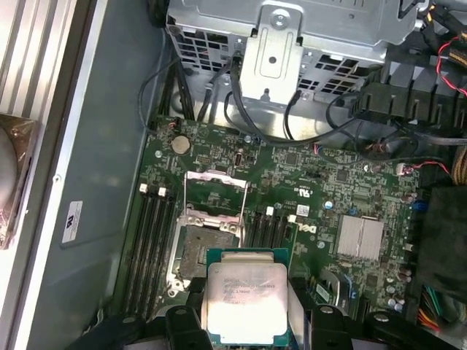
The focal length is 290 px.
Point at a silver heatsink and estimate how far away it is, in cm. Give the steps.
Position in the image: (360, 233)
Opposite edges: (338, 234), (381, 241)
Size in pixels = √((381 - 338)² + (241 - 234)²) = 44 px
Actual size ≈ 4.6 cm
Distance = focal length × actual size / size in pixels = 290 × 4.6 / 44 = 30.3 cm
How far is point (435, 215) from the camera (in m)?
0.28
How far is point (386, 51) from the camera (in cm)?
24.4
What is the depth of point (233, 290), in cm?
15.3
